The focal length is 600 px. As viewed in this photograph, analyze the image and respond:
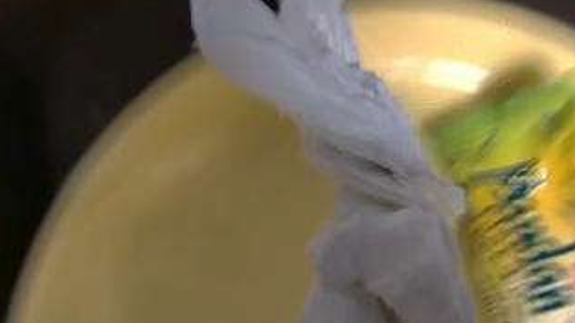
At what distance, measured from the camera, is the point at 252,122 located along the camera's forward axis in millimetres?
156

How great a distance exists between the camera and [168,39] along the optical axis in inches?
6.66

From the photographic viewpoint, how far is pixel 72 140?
16.1 cm

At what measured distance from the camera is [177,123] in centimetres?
14.8

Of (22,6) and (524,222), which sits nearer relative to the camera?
(524,222)

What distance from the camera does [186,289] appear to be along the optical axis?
151mm

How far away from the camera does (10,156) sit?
159mm

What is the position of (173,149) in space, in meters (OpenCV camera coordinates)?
(-0.026, -0.002, 0.150)

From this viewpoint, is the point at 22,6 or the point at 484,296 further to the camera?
the point at 22,6

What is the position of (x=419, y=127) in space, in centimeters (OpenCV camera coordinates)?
(3.5, -0.9, 15.7)

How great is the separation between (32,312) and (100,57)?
6.7cm

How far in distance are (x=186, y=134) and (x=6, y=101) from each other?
4.7cm

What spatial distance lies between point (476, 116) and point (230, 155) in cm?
6.4

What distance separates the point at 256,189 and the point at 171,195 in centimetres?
2.1

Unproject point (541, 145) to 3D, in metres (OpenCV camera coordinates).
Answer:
(0.064, -0.004, 0.145)

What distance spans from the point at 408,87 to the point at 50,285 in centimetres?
9.7

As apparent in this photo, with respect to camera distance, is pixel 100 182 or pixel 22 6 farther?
pixel 22 6

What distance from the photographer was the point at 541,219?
0.142m

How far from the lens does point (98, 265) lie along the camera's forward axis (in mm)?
144

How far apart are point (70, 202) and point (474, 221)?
0.093 metres

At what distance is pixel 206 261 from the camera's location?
153 millimetres
